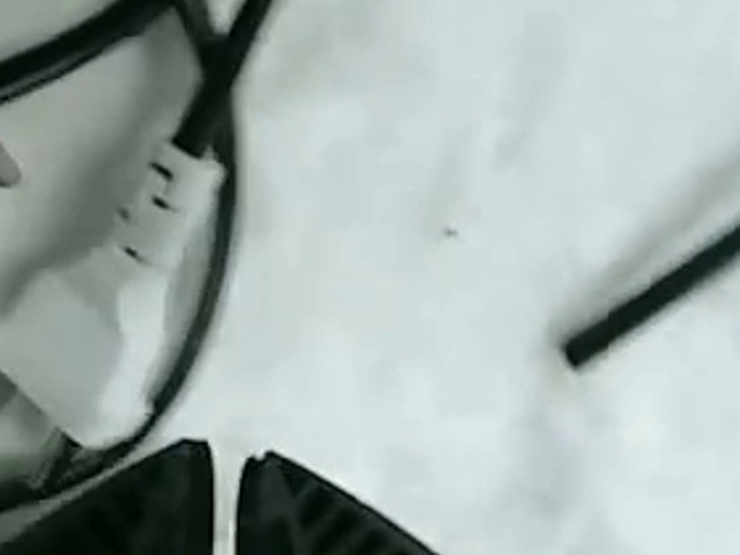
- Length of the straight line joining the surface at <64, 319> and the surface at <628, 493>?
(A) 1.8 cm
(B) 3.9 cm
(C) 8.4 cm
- (C) 8.4 cm
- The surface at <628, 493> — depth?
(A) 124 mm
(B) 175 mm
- (B) 175 mm
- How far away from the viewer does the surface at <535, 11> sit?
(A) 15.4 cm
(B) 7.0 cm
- (A) 15.4 cm
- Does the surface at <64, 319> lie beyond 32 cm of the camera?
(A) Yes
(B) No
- (B) No
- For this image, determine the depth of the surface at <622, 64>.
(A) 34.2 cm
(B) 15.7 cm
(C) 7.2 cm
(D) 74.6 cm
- (B) 15.7 cm
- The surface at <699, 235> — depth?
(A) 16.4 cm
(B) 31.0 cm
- (A) 16.4 cm
